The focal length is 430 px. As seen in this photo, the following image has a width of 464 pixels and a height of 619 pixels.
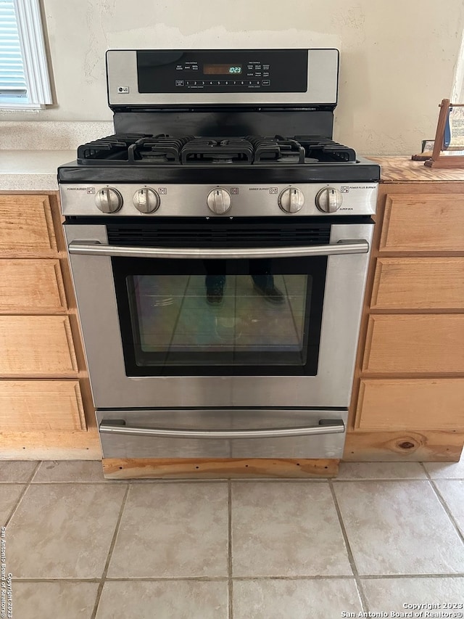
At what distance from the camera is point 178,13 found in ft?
4.76

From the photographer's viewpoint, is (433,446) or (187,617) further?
(433,446)

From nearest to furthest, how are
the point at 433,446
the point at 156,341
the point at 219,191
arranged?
1. the point at 219,191
2. the point at 156,341
3. the point at 433,446

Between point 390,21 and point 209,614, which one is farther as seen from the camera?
point 390,21

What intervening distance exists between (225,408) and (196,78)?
1.06 meters

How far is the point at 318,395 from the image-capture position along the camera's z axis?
4.13ft

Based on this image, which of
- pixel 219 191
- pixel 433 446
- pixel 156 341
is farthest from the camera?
pixel 433 446

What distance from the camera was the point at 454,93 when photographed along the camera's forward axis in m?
1.55

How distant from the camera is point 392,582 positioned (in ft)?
3.61

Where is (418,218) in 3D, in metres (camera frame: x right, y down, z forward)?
(0.48, -0.24, 1.12)

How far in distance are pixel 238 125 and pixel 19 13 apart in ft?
2.72

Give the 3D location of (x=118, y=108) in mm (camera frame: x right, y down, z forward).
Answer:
(-381, -675, 1452)

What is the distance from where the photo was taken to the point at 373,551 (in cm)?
118

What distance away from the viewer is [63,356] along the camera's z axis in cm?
127

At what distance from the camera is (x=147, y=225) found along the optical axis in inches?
41.2

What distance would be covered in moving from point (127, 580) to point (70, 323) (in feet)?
2.28

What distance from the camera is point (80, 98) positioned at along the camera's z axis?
155 centimetres

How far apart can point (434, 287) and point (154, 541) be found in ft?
3.45

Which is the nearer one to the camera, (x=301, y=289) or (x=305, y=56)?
(x=301, y=289)

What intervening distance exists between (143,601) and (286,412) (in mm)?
599

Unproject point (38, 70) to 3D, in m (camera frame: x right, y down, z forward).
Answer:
(-0.68, -0.84, 1.51)

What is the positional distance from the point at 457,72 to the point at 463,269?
2.70 ft

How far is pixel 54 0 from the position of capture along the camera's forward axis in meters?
1.44
